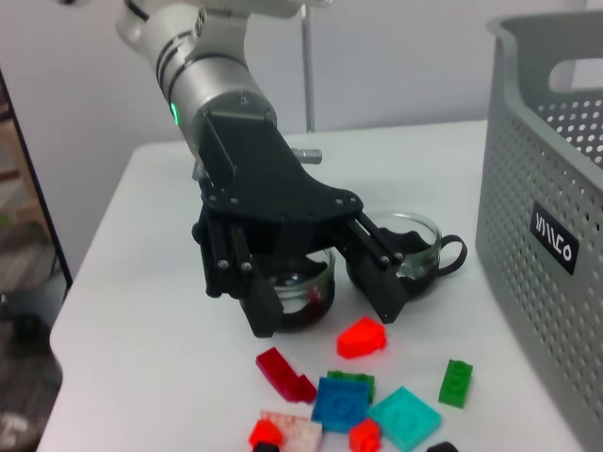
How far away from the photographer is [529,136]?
350 millimetres

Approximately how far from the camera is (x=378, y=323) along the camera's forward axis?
0.412 meters

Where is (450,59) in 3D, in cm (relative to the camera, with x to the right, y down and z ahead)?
(18.0, -21.2, 72.0)

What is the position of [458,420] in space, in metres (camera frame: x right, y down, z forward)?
(0.093, 0.119, 0.356)

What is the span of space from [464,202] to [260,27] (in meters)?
0.329

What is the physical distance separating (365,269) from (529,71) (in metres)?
0.238

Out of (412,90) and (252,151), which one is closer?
(252,151)

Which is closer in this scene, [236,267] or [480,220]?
[236,267]

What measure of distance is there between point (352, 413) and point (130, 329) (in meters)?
0.191

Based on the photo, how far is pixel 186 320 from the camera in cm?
44.7

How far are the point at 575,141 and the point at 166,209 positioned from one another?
39.6 cm

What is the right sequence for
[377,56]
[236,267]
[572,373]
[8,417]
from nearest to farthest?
1. [236,267]
2. [572,373]
3. [377,56]
4. [8,417]

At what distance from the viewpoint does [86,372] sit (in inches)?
16.01

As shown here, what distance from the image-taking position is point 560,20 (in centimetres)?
43.1

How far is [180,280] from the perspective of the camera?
0.493 m

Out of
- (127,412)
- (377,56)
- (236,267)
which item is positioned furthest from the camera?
(377,56)

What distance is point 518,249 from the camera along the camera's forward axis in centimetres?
38.8

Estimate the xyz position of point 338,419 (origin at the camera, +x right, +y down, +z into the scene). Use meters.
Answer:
(0.019, 0.116, 0.348)

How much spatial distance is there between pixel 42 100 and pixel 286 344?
1.765 ft

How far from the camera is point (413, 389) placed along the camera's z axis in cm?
37.7

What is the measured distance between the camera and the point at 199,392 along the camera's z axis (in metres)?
0.384

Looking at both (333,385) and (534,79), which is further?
(534,79)

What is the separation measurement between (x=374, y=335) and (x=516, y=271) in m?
0.107
